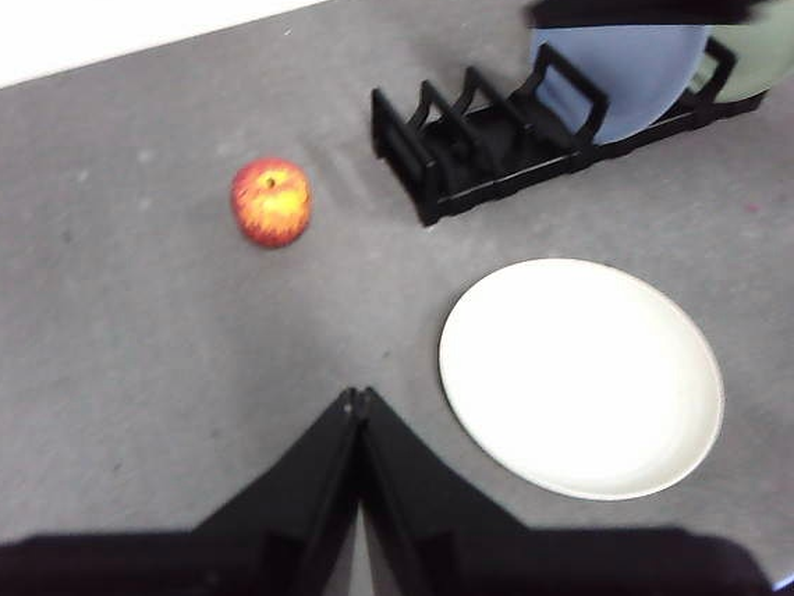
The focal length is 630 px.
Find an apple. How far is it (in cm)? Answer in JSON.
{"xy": [269, 190], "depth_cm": 53.9}
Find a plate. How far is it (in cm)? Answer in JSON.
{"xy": [581, 378], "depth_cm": 48.1}
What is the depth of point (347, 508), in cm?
10.8
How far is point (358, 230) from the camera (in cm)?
59.2
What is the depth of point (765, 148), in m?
0.631
